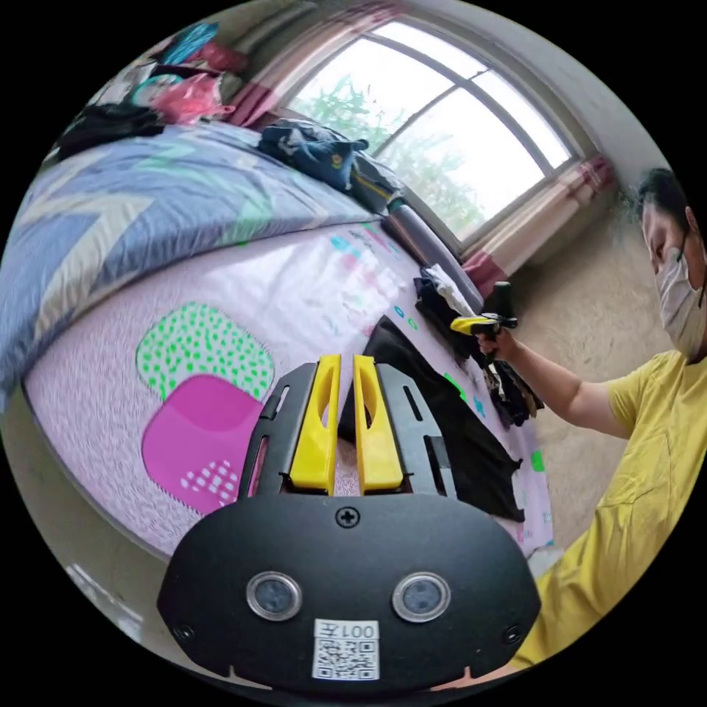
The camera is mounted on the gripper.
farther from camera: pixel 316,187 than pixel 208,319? Yes.
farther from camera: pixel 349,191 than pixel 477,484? Yes.
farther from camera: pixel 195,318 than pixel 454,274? No.
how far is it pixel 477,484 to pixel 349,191 The distance is about 1.280 metres.
